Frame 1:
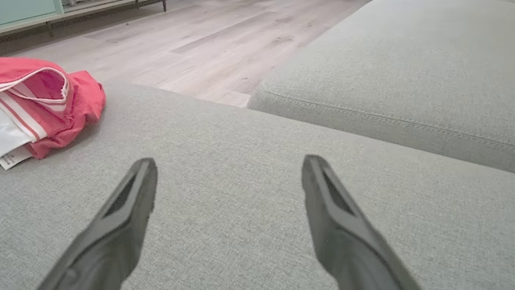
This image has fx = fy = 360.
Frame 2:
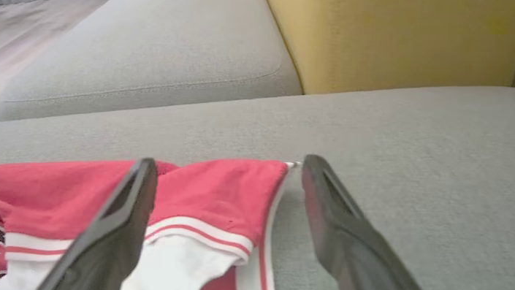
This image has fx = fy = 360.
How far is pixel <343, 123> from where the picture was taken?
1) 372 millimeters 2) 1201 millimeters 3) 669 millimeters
1
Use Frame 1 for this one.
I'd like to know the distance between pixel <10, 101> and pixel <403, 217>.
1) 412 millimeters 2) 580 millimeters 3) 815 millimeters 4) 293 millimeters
1
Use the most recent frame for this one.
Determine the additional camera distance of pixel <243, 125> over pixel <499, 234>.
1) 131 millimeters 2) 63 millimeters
1
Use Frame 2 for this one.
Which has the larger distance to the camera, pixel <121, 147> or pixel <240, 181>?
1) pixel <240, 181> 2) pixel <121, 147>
2
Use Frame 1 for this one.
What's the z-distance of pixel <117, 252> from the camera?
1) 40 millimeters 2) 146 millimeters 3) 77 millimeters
3
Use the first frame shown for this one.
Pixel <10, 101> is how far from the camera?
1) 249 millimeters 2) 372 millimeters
2
